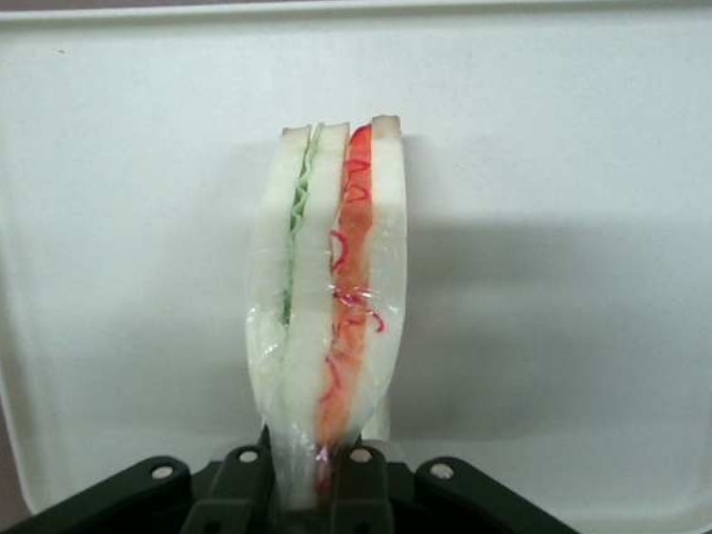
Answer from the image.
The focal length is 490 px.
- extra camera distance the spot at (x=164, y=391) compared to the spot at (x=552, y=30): 1.8 in
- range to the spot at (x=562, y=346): 9.4 in
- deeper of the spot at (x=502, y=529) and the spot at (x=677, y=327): the spot at (x=677, y=327)
